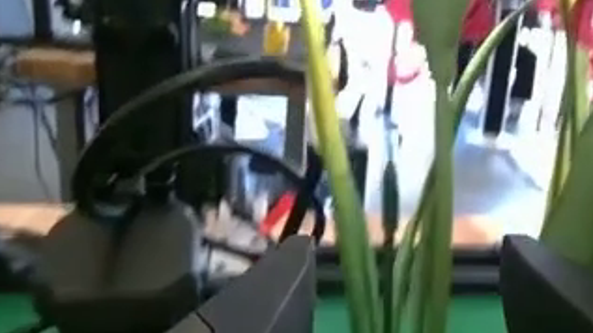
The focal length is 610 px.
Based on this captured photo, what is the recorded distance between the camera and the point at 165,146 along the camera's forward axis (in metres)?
0.26

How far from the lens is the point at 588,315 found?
7.1 centimetres

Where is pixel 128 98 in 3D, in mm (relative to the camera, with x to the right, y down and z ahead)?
(-75, -31, 284)

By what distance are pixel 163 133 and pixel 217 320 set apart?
0.20 metres

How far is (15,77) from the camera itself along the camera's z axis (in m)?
1.66

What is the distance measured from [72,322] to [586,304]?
185 mm

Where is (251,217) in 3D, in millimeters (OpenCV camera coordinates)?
(-43, 52, 623)

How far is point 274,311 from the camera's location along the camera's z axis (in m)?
0.08

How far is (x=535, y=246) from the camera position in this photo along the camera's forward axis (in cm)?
9.4

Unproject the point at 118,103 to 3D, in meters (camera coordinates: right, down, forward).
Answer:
(-0.079, -0.028, 0.284)

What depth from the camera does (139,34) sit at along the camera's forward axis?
0.28 meters

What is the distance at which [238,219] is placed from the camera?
0.62m

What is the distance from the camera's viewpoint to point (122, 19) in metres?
0.27

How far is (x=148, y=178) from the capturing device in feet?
0.87
